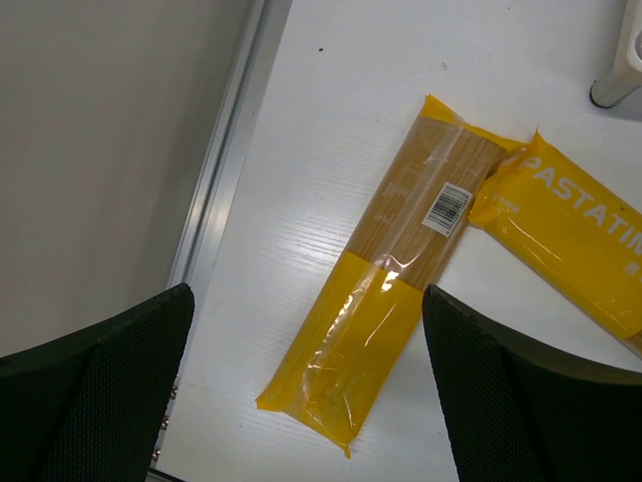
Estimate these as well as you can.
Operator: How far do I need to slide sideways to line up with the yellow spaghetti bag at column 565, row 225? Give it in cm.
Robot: right by 18.8 cm
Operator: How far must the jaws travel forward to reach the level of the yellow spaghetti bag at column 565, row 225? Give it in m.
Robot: 0.117 m
